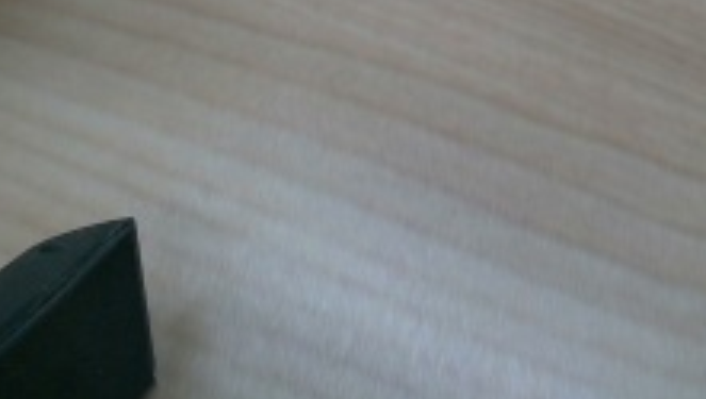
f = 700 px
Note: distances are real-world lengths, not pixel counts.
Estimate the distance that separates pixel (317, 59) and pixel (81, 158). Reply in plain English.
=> The estimated distance from pixel (81, 158) to pixel (317, 59) is 4.6 centimeters.
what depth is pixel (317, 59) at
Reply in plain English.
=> The estimated depth of pixel (317, 59) from the camera is 13.4 centimeters.
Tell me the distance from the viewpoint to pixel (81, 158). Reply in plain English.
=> Seen from the camera, pixel (81, 158) lies at a depth of 12.9 centimeters.
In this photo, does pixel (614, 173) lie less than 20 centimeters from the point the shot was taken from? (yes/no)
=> Yes
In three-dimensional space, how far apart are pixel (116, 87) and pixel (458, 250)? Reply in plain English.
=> The actual distance between pixel (116, 87) and pixel (458, 250) is close to 7.2 centimeters.
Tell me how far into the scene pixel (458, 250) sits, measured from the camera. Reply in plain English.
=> The range from the camera to pixel (458, 250) is 11.5 centimeters.
